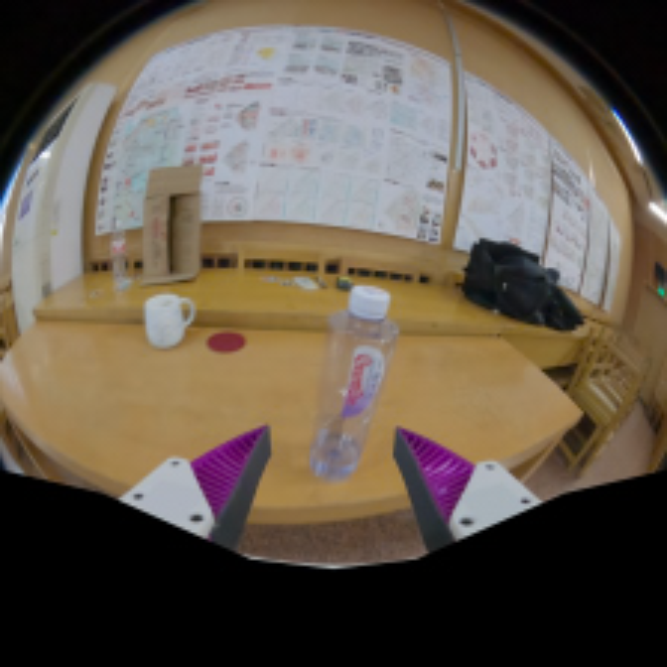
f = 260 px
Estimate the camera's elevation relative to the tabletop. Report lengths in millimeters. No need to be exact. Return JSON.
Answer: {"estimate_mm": 289}
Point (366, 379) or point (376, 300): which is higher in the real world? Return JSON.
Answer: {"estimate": "point (376, 300)"}
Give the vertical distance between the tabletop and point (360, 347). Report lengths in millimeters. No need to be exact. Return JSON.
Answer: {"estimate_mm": 193}
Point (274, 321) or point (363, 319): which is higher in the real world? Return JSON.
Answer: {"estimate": "point (363, 319)"}
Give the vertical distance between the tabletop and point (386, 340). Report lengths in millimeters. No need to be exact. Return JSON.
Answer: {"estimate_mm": 201}
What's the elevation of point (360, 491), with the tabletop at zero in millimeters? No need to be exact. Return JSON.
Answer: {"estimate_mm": 0}
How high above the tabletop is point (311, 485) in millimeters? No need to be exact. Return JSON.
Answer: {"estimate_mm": 0}
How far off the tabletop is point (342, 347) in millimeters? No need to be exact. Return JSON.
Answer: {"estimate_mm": 188}
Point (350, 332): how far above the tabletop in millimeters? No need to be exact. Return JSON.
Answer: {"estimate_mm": 203}
